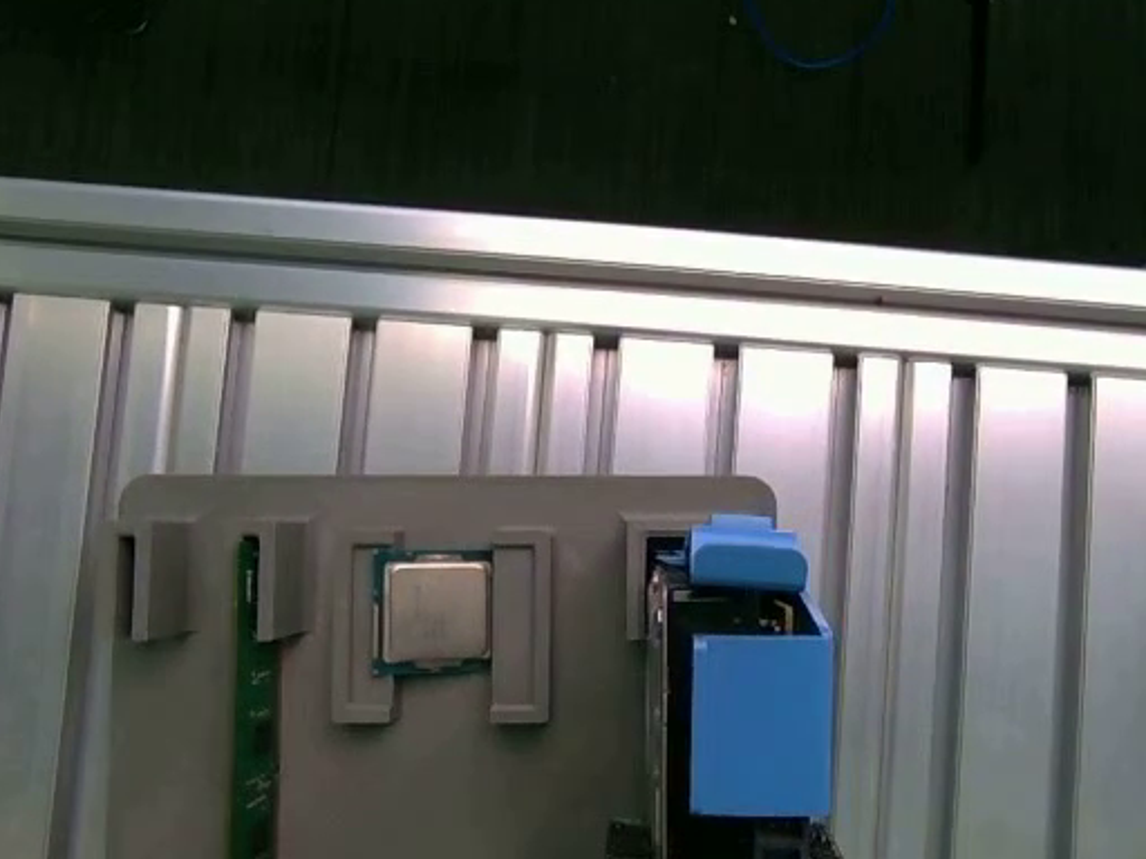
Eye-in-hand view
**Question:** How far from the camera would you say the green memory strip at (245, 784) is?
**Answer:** roughly 251 millimetres

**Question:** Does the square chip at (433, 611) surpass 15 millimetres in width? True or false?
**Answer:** true

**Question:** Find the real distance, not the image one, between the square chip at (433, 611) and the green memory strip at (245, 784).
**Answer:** roughly 71 millimetres

